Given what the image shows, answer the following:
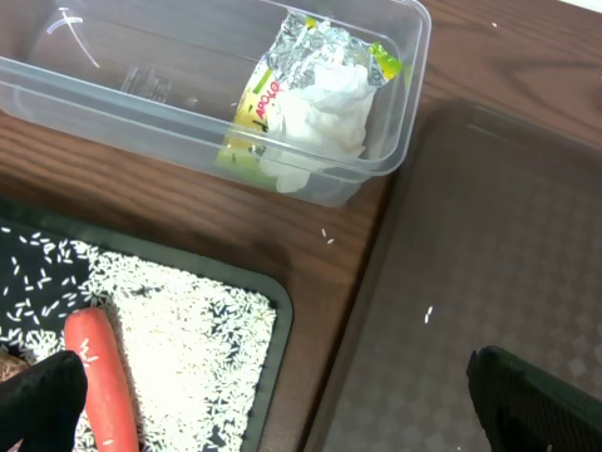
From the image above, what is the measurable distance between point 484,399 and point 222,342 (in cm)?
22.0

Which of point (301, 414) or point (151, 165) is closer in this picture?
point (301, 414)

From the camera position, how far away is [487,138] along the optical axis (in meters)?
0.365

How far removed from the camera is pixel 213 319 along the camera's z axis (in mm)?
290

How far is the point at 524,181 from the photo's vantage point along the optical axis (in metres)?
0.358

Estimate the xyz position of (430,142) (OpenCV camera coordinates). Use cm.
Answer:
(11.1, -7.2, 35.7)

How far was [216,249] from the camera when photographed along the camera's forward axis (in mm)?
308

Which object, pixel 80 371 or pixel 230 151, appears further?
pixel 230 151

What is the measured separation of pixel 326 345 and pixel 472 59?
29.6 cm

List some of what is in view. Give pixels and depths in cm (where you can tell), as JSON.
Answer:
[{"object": "carrot", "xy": [100, 376], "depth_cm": 24.5}, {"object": "clear tub", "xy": [126, 102]}, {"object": "tissue", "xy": [321, 102], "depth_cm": 27.4}]

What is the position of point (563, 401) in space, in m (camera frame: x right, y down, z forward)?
(0.044, 0.029, 0.070)

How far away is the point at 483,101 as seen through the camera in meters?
0.378

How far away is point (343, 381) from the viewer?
29.1cm

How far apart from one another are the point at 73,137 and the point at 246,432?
0.855 feet

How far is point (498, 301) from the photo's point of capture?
1.062 feet

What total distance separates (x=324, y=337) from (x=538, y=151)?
0.251 m

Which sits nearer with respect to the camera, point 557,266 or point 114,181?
point 114,181

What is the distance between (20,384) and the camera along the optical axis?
0.233ft
